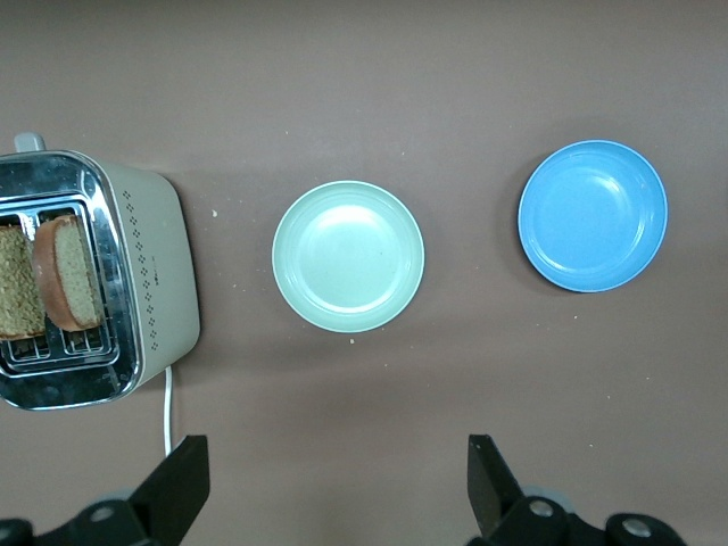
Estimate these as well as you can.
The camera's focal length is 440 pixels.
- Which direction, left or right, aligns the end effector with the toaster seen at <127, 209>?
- left
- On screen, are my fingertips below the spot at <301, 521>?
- no
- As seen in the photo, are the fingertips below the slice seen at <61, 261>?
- yes
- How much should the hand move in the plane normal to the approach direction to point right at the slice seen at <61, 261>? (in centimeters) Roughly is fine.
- left: 26 cm; up: 6 cm
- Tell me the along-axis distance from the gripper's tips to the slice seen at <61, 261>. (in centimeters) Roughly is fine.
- 22 cm
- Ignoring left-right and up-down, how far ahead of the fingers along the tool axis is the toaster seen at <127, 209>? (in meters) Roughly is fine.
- 0.28 m
